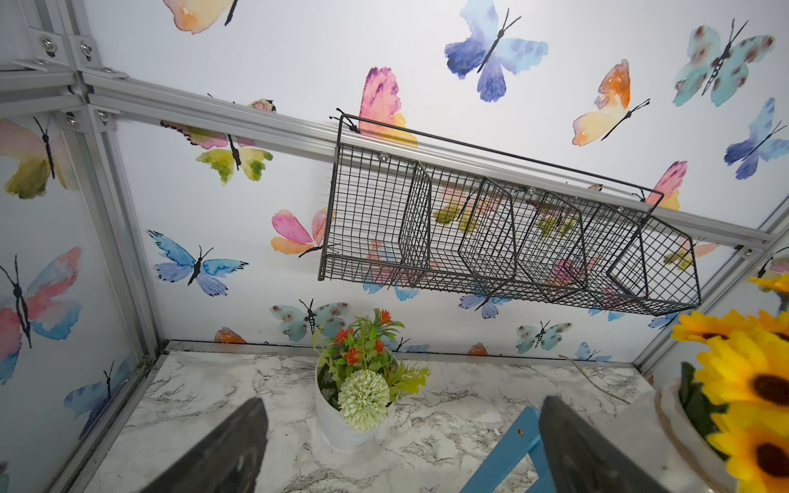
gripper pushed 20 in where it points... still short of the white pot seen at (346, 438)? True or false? False.
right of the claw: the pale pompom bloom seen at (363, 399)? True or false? False.
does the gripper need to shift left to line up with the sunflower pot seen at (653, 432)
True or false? False.
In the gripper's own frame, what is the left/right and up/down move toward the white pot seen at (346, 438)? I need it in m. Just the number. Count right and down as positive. -0.074, 0.316
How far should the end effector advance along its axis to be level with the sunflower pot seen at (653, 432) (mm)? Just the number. 47
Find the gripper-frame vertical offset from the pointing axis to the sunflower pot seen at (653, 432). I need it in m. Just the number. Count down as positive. 0.090
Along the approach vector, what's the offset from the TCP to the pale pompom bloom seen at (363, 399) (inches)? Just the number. 6.3
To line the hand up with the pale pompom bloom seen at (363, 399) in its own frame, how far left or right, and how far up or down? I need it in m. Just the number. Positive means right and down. -0.042, 0.212
